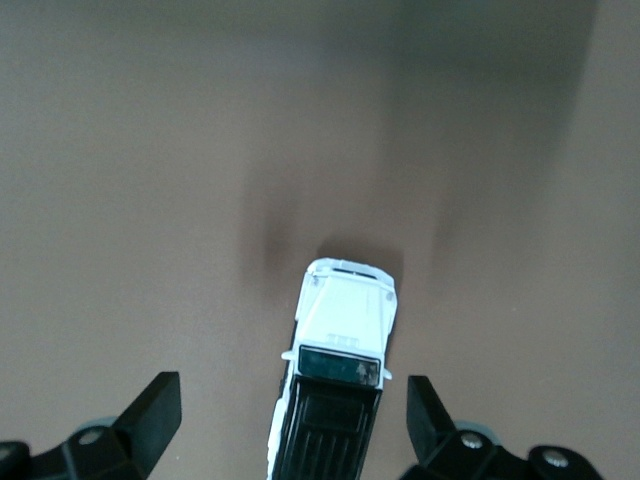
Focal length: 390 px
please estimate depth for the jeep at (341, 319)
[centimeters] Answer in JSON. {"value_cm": 19.7}
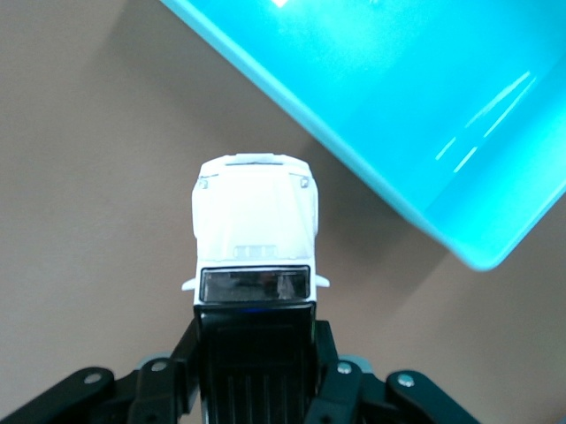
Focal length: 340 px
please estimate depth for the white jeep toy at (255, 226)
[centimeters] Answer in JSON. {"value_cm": 13.1}
